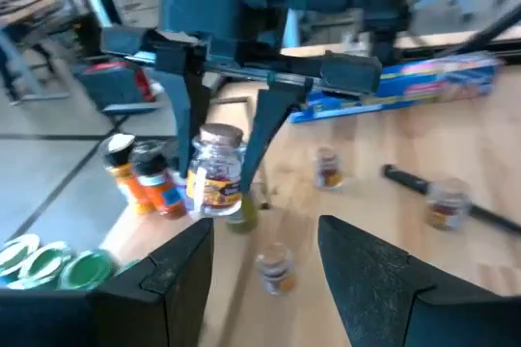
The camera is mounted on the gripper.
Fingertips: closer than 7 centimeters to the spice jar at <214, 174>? no
